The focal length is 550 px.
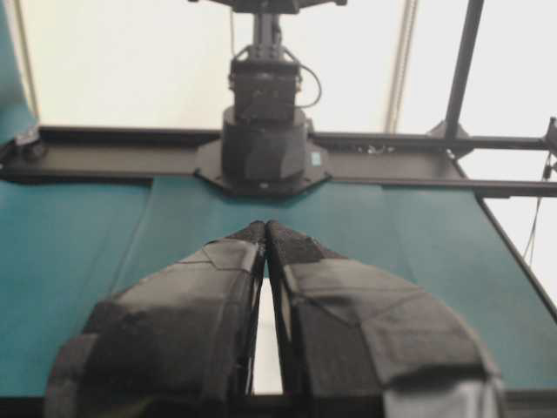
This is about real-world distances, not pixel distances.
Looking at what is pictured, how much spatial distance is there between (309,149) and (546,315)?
0.412 meters

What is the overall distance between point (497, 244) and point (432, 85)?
2.381 feet

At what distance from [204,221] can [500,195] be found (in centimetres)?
42.0

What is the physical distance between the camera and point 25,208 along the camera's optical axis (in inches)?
28.08

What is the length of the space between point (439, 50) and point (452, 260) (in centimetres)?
79.0

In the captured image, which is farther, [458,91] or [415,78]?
[415,78]

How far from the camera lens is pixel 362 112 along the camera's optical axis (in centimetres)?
133.2

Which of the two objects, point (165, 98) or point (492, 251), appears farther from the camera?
point (165, 98)

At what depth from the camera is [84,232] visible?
2.186ft

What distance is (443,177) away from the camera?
81.4cm

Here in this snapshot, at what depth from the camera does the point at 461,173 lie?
0.831 meters

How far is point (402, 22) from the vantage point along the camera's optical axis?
124.0 cm

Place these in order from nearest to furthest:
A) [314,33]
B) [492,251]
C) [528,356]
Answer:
[528,356]
[492,251]
[314,33]

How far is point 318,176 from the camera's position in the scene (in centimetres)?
77.5

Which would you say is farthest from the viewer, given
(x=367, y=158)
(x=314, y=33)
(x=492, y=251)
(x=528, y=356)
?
(x=314, y=33)

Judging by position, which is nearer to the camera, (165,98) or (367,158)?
(367,158)

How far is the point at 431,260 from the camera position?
2.096 ft

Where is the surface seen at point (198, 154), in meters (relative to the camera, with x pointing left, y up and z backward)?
(0.103, 0.076, -0.823)

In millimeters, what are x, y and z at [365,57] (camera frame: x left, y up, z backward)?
(-224, 343, -1279)

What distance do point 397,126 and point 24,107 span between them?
84.4 cm

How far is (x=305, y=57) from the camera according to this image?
1288 millimetres

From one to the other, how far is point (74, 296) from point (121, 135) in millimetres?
385

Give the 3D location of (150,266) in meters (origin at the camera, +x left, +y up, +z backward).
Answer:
(0.129, -0.067, -0.603)
